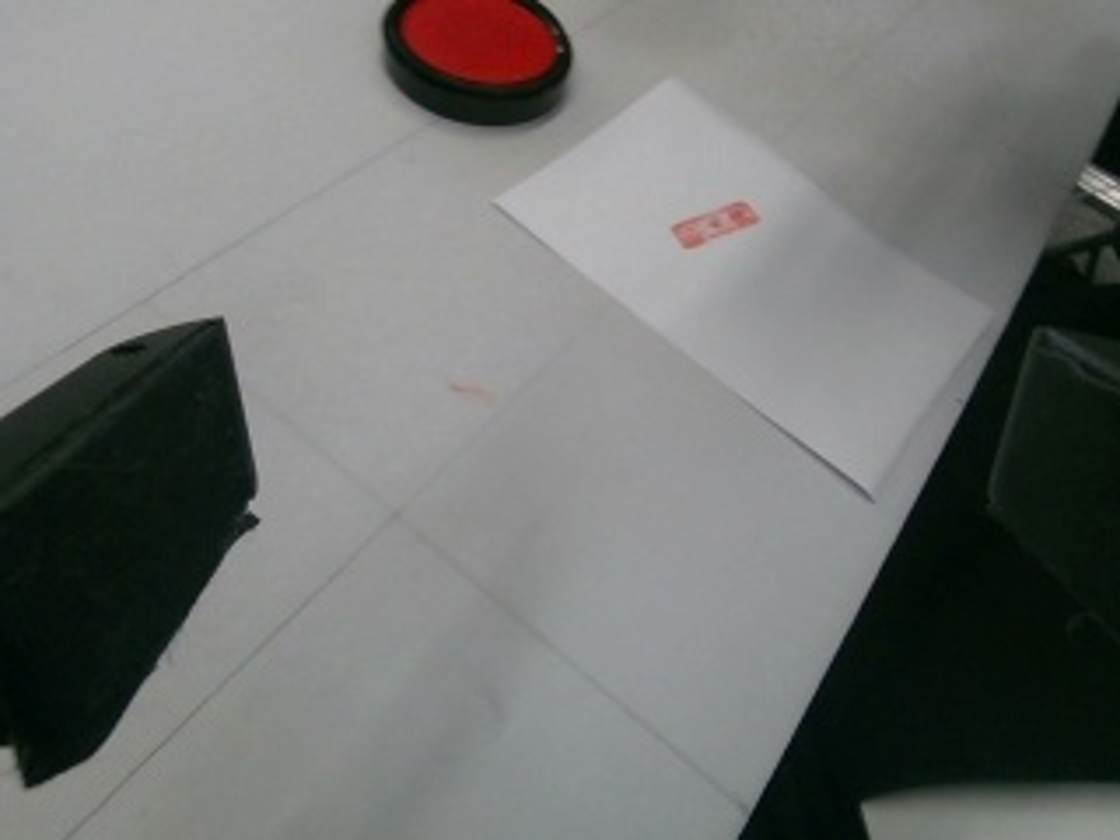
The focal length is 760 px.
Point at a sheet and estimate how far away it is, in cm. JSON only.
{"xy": [747, 278], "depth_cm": 25.6}
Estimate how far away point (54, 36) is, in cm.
24.6
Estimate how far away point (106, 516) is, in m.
0.065
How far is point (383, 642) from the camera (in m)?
0.172
